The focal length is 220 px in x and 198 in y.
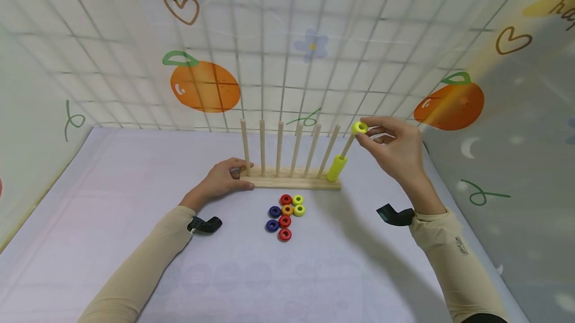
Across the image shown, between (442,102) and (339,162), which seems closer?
(339,162)

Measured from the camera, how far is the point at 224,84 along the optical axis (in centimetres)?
50.3

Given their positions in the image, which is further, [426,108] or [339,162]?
[426,108]

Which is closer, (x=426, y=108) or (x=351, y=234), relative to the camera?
(x=351, y=234)

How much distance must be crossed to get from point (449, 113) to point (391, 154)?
1.290 ft

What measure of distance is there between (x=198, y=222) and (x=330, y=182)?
330mm

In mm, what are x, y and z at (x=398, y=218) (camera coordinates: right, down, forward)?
(186, 108, 365)

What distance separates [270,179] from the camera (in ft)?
1.79

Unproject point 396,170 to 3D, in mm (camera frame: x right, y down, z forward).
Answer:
(164, 16, 328)

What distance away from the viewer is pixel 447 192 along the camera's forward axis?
60.8 cm

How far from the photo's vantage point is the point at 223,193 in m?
0.49

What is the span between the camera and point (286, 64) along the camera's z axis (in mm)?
463

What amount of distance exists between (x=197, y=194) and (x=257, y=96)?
0.30m

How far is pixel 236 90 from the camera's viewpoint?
522mm

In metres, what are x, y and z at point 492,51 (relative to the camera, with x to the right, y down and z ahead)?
(0.415, -0.249, 0.440)

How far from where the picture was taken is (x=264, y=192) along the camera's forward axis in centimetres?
54.5

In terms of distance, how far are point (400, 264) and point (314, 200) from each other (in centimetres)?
23.4

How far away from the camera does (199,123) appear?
0.63 m

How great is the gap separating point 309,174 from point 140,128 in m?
0.53

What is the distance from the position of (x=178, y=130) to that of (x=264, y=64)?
1.211ft

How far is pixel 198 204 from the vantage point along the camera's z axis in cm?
45.4
